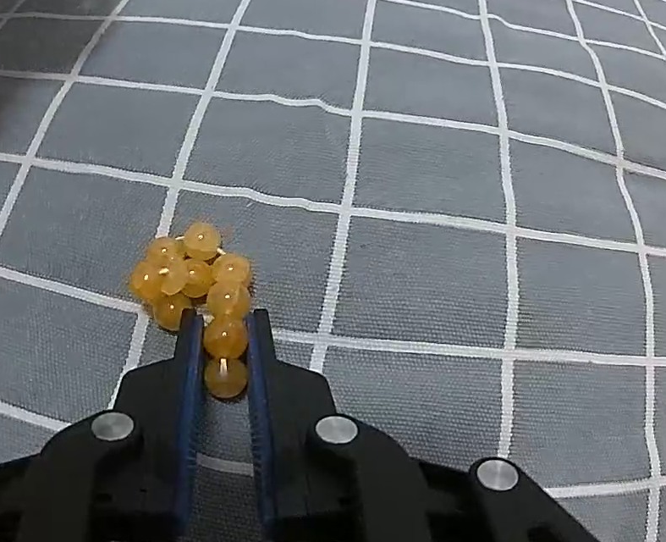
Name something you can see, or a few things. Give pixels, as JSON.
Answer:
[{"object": "yellow bead bracelet", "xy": [199, 288]}]

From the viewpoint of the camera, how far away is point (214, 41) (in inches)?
6.81

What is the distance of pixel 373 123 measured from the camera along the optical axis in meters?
0.162

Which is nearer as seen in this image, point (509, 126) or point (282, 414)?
point (282, 414)

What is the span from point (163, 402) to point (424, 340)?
0.072 m

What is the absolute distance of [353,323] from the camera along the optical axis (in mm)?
132

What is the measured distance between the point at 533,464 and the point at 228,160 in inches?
4.76

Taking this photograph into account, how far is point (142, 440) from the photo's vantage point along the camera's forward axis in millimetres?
71

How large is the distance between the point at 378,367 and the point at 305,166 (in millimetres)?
62

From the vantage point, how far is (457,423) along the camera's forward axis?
125 mm

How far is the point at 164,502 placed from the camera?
0.062 metres

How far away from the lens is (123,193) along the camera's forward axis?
0.140m

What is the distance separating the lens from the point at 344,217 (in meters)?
0.146

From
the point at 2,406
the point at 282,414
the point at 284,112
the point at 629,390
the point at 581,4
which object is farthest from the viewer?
the point at 581,4

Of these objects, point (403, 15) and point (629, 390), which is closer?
point (629, 390)

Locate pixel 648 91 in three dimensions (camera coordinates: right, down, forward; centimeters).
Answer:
(14.4, -7.1, 19.0)

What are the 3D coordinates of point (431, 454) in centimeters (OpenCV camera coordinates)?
(2.5, 4.4, 12.0)

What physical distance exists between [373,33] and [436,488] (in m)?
0.165
